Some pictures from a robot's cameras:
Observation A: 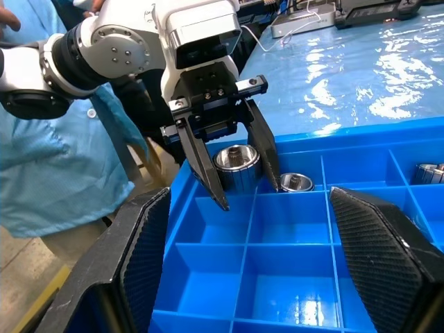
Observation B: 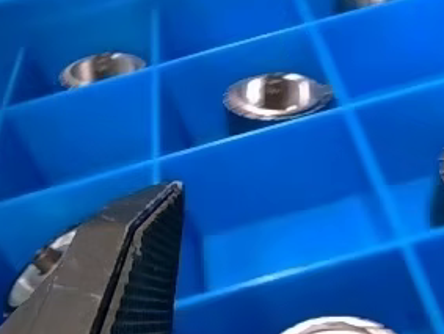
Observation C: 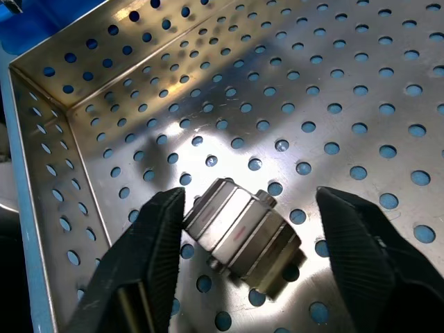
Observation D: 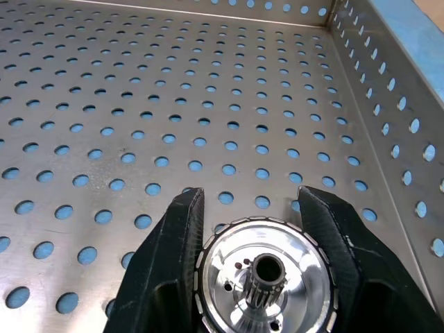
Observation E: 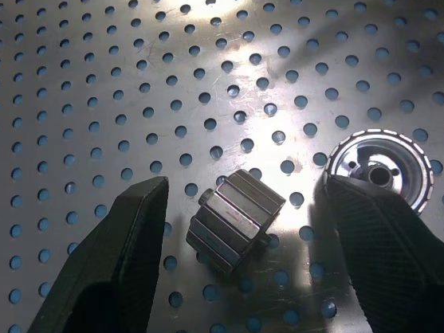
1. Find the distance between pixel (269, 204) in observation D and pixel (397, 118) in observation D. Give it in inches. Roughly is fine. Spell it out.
three inches
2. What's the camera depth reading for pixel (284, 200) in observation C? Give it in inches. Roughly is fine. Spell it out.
five inches
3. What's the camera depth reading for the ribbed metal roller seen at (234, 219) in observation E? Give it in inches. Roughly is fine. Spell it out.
four inches
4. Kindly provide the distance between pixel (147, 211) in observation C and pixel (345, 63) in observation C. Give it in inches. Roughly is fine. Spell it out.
six inches
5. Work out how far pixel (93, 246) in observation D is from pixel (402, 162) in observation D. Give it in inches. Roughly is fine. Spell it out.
six inches
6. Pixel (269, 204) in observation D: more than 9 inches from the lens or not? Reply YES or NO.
NO
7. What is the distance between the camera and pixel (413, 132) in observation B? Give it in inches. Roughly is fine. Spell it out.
seven inches
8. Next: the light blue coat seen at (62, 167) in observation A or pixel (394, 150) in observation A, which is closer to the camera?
pixel (394, 150) in observation A
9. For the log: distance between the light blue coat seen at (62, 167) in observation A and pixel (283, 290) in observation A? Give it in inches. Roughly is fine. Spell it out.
twenty-three inches
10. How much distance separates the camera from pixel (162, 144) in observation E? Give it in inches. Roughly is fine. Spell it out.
six inches
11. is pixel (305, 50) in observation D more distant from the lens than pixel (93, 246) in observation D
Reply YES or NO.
YES
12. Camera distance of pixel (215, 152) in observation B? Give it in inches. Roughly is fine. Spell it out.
seven inches
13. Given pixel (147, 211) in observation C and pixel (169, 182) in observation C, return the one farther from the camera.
pixel (169, 182) in observation C
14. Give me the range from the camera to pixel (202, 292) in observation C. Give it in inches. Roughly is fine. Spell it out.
five inches
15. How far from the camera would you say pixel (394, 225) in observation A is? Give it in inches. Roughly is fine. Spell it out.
three inches
